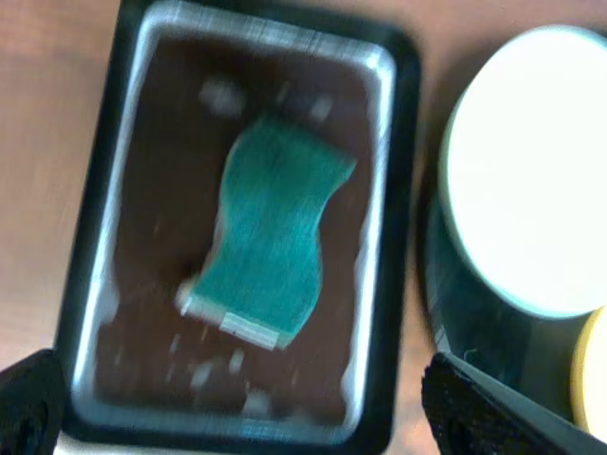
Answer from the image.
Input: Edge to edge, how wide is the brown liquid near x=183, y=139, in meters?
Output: 0.159m
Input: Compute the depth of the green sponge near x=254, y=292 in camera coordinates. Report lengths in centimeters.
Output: 26.2cm
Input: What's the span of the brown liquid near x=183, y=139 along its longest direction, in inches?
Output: 9.4in
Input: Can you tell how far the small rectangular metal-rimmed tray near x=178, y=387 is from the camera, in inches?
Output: 10.0in
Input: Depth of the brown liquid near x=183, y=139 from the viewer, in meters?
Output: 0.272m
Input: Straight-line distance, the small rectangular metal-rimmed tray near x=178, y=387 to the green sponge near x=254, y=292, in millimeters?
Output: 75mm
